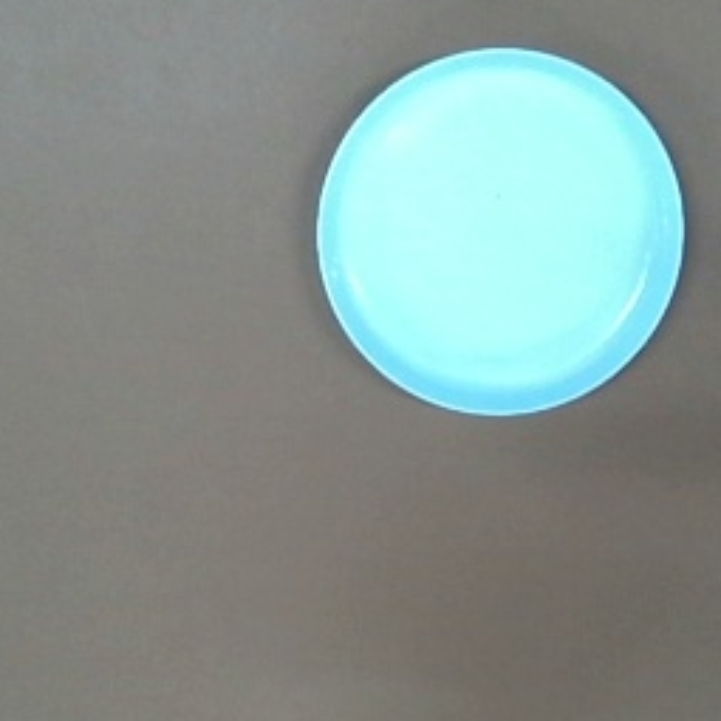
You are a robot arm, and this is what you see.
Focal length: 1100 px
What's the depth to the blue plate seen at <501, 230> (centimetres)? 56.7 cm
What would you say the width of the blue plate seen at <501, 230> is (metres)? 0.186 m
